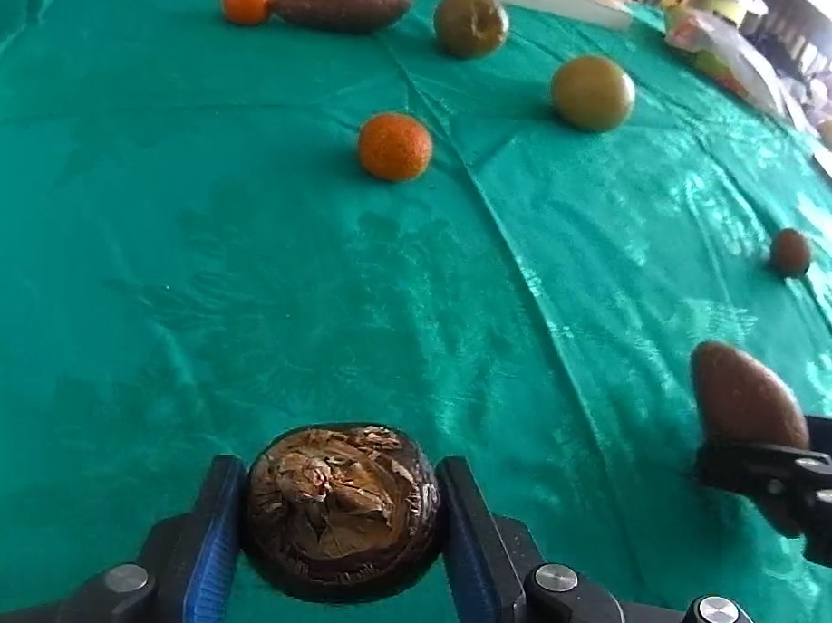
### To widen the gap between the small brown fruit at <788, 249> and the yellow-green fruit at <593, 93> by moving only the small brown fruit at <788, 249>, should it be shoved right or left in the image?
Right

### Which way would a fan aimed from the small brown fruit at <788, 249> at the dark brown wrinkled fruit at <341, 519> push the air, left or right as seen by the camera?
Left

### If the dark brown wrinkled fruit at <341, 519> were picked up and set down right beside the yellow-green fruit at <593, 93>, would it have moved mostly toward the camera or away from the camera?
Away from the camera

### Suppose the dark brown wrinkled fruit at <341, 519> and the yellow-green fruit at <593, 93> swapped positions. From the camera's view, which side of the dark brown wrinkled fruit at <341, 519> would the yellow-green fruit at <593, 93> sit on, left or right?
Left

